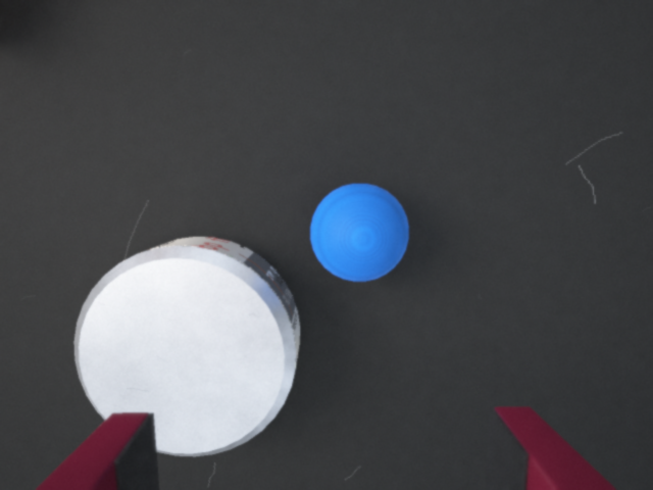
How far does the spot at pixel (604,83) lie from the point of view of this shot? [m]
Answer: 0.179 m
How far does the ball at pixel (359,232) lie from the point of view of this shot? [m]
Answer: 0.149 m
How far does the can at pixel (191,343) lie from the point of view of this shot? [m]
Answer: 0.159 m
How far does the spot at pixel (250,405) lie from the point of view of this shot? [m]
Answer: 0.163 m
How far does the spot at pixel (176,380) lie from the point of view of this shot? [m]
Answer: 0.161 m
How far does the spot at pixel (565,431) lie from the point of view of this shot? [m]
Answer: 0.203 m
